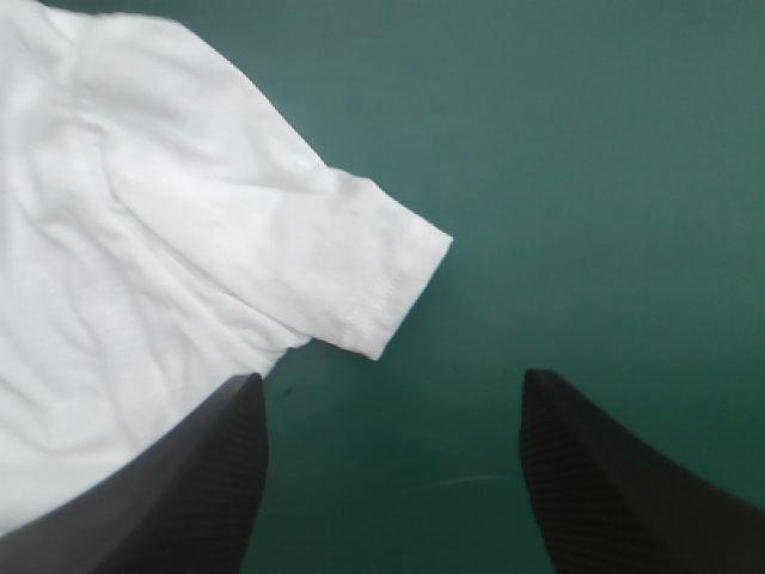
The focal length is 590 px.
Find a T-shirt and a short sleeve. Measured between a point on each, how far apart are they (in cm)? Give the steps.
T-shirt: at (182, 242), depth: about 25.4 cm
Short sleeve: at (301, 238), depth: about 25.2 cm
Gap in the image plane: about 5.1 cm
Depth gap = 25.4 - 25.2 = 0.2 cm
Straight-line distance = sqrt(gap in the image plane^2 + depth gap^2) = sqrt(5.1^2 + 0.2^2) = 5.1 cm
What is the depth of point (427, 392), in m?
0.27
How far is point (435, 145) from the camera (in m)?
0.27
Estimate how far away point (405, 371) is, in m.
0.27
